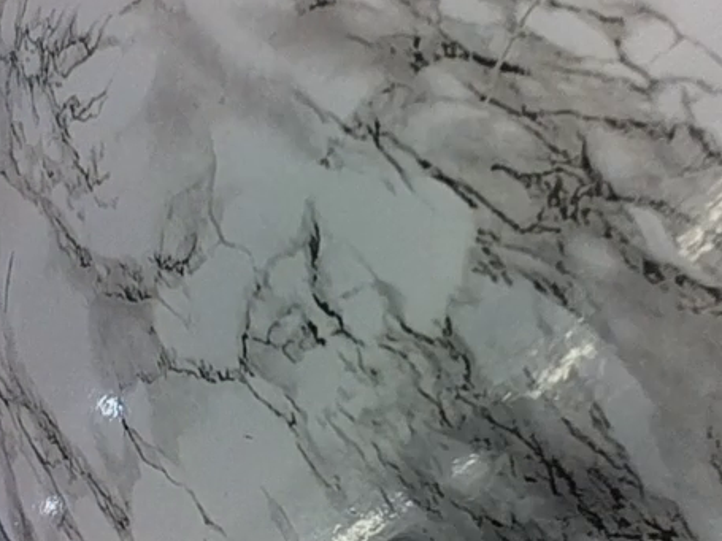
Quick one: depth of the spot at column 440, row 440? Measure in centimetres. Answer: 11.5
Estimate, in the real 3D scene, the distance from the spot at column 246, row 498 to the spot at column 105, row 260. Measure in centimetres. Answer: 9.2
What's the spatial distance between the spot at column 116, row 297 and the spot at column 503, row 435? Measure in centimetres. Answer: 12.9
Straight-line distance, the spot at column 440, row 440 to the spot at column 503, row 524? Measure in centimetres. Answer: 2.4
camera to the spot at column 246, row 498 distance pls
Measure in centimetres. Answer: 14.2
